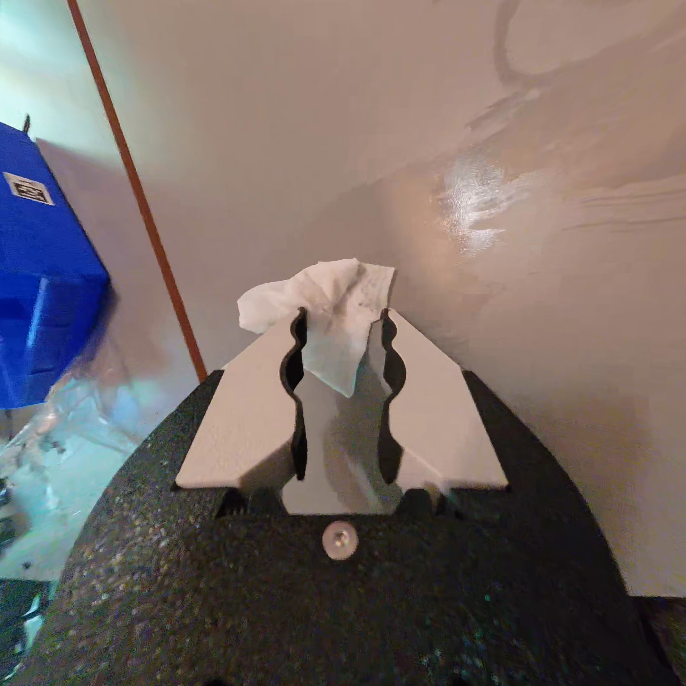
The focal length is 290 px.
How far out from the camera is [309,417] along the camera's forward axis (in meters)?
0.189

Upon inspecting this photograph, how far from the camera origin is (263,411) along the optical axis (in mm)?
80

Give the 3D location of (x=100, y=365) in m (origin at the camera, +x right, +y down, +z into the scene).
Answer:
(-0.277, 0.025, 0.328)

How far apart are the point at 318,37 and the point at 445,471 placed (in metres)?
0.228

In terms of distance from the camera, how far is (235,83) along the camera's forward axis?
197mm

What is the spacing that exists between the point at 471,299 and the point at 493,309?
1.1 cm

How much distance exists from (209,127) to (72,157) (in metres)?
0.238

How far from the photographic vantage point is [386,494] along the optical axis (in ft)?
0.545

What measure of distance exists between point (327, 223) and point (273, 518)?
157mm

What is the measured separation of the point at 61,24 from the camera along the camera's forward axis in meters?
0.310

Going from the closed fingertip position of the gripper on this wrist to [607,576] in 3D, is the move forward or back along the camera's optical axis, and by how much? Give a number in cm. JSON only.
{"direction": "back", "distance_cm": 10.3}

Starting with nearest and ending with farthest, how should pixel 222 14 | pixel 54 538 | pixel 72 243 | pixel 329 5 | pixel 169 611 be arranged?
1. pixel 169 611
2. pixel 329 5
3. pixel 222 14
4. pixel 72 243
5. pixel 54 538

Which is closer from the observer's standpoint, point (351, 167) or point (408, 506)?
point (408, 506)

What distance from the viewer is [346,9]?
15.4 cm

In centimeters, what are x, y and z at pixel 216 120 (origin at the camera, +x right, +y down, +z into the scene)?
(-9.2, -16.2, 20.9)

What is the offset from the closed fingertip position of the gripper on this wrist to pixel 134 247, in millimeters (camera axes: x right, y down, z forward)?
(-200, -77, 124)

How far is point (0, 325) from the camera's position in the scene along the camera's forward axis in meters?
0.365

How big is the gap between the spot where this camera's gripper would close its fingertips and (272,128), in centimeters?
13.6

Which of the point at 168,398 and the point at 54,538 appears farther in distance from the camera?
the point at 54,538

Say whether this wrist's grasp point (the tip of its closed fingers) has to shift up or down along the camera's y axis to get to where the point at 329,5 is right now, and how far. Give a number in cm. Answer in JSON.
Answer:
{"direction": "up", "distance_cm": 17.1}

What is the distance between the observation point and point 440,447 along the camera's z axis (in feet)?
0.231

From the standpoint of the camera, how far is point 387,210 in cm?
15.3

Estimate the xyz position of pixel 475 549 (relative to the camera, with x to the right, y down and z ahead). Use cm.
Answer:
(2.2, 3.5, 4.9)

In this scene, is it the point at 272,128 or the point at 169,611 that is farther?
the point at 272,128

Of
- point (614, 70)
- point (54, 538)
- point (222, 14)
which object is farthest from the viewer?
point (54, 538)

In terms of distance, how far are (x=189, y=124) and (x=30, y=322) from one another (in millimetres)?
375

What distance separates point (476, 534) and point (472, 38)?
187 mm
